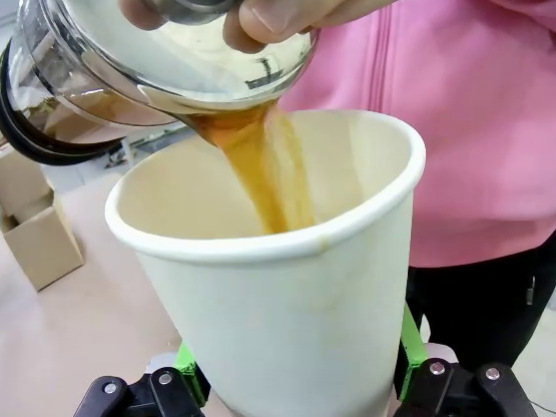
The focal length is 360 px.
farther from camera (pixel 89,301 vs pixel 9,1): pixel 9,1
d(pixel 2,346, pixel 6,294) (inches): 5.0
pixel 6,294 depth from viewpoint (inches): 16.2
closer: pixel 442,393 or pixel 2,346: pixel 442,393
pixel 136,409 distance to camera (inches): 3.4
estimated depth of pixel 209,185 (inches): 4.8
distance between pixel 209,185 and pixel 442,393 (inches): 3.8
